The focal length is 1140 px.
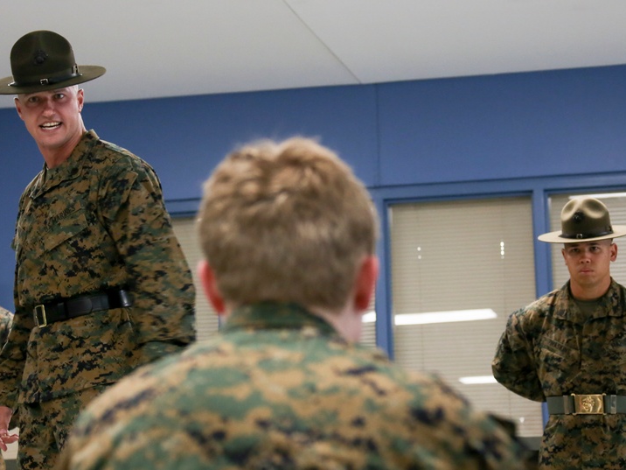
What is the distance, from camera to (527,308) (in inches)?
210

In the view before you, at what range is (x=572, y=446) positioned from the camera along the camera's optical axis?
489 centimetres

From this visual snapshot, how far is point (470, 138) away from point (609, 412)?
279 cm

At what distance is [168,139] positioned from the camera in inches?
299

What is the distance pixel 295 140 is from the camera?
4.33ft

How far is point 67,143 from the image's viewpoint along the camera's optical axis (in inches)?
118

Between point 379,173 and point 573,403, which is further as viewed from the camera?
point 379,173

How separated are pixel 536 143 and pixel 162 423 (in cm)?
632

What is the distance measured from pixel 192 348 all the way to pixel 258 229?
0.48 feet

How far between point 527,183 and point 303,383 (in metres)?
6.23

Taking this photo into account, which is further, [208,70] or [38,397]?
[208,70]

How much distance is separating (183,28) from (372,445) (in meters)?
5.35

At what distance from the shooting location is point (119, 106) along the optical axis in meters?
7.72

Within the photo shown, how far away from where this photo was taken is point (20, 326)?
302cm

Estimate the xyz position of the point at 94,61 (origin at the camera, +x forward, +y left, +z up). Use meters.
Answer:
(6.88, 1.33, 1.05)

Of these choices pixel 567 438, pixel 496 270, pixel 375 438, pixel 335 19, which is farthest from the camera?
pixel 496 270

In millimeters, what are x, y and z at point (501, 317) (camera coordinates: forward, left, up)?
(7221, -1190, -519)

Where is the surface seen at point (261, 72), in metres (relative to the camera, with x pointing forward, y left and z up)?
(7.16, 0.32, 1.03)

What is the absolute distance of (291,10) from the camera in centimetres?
601

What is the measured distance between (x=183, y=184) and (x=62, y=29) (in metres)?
1.63

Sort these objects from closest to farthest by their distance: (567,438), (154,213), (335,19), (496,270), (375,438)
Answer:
(375,438), (154,213), (567,438), (335,19), (496,270)

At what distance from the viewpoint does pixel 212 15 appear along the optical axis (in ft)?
19.8

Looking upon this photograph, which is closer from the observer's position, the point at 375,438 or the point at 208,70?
the point at 375,438
